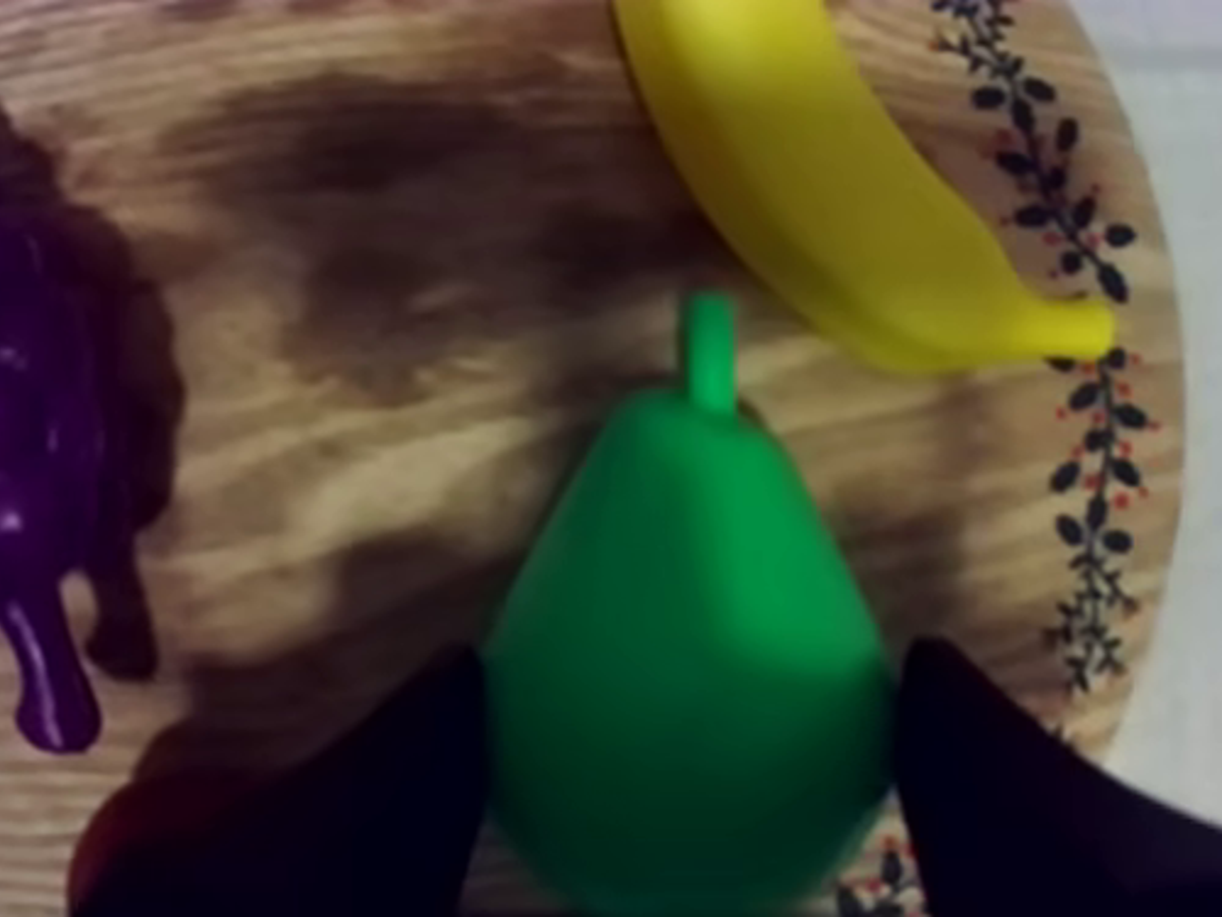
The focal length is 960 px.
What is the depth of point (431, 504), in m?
0.154
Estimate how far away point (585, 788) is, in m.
0.113
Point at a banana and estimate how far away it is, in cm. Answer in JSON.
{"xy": [837, 191], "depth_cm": 13.5}
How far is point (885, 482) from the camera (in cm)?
16.8
